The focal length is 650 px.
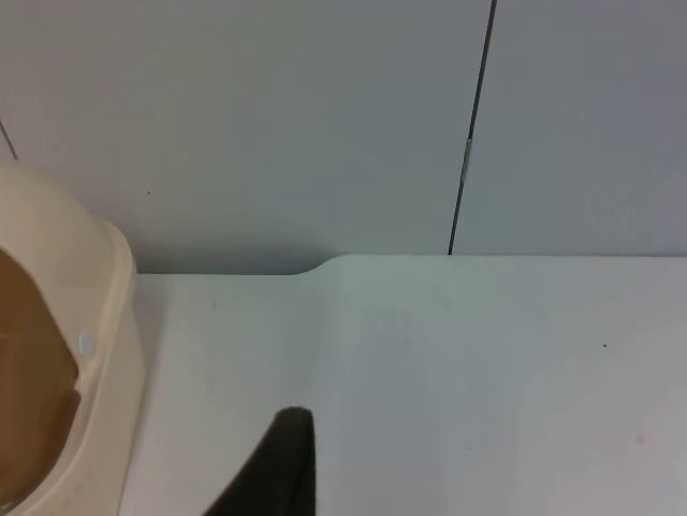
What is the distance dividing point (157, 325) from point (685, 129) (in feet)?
1.618

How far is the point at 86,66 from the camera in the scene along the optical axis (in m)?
0.507

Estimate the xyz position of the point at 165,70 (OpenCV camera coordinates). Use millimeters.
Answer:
(-136, -159, 508)

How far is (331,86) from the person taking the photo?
51.7 cm

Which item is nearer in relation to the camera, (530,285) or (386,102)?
(386,102)

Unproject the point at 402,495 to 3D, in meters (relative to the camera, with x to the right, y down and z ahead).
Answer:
(0.045, 0.166, 0.501)

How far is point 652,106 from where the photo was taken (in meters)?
0.527

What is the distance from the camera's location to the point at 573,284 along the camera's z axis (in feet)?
2.134

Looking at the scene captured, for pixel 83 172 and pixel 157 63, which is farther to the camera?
pixel 83 172

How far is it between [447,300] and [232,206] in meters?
0.226

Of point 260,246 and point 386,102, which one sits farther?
point 260,246

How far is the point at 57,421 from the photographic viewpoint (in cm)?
39.6

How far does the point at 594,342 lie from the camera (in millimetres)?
600

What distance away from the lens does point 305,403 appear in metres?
0.558

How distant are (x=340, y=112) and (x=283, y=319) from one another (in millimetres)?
203

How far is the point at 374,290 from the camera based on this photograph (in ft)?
2.123

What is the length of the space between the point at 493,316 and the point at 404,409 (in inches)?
5.38

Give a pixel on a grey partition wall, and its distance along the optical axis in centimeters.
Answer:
[323, 129], 55.0 centimeters
